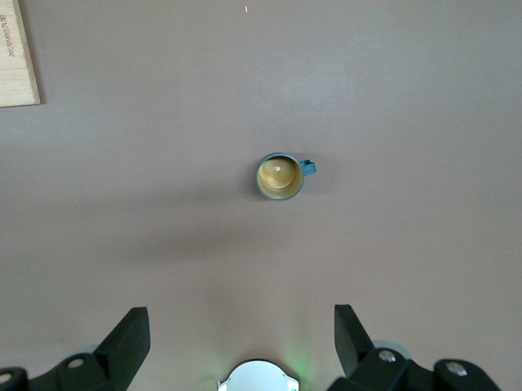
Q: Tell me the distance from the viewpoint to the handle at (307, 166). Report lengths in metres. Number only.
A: 0.592
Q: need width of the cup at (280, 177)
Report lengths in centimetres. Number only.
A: 9.5
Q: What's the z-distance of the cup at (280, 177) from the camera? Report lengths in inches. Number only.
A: 24.9
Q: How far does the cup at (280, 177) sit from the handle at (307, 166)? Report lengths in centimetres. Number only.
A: 6.5
